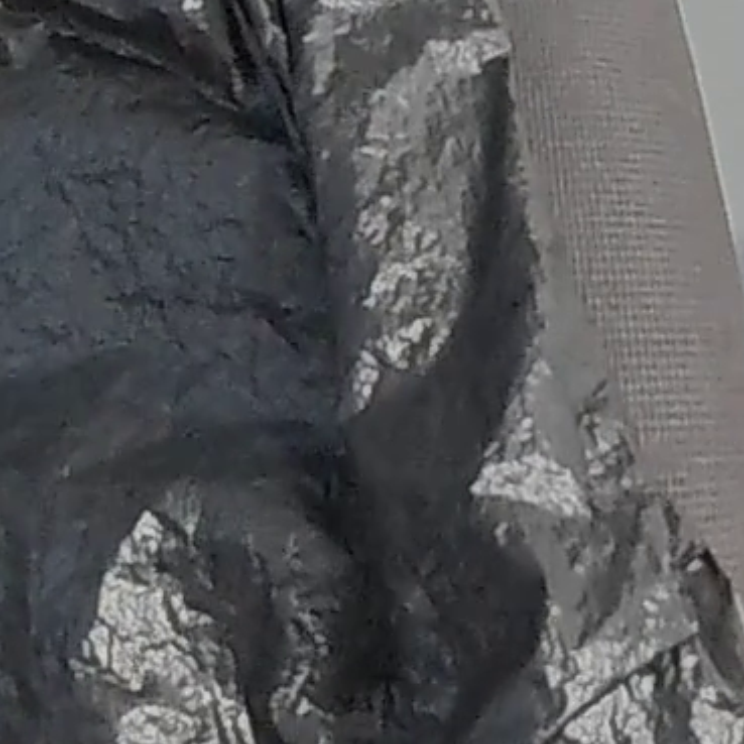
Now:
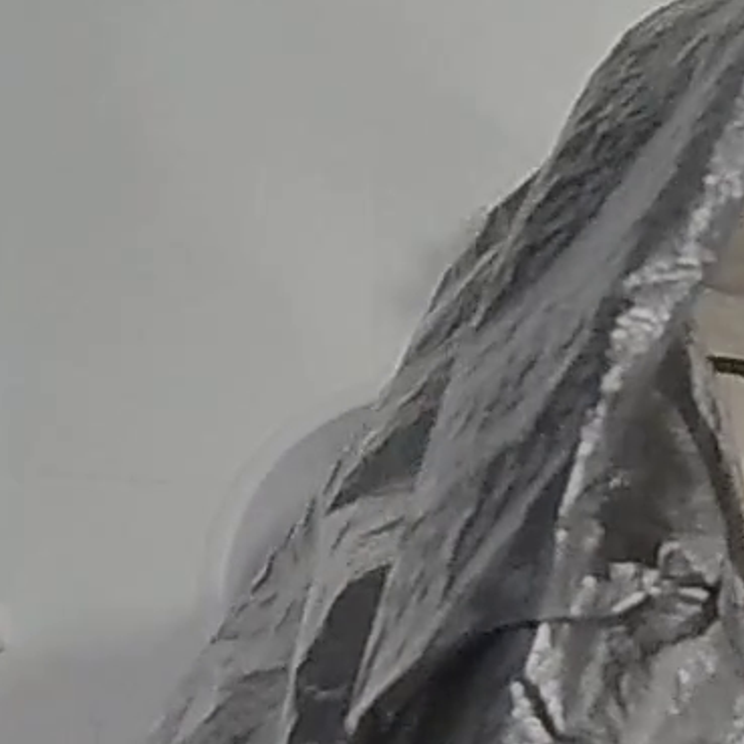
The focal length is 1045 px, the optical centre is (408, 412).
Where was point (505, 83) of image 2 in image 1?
out of view
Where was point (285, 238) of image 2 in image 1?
out of view
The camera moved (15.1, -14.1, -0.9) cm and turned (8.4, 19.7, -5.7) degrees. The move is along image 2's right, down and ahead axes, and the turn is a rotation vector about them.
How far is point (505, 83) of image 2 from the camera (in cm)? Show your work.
In image 1: out of view, so can't triangulate
Depth by eye: about 92.1 cm
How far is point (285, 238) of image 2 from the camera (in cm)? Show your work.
In image 1: out of view, so can't triangulate
Depth by eye: about 81.3 cm
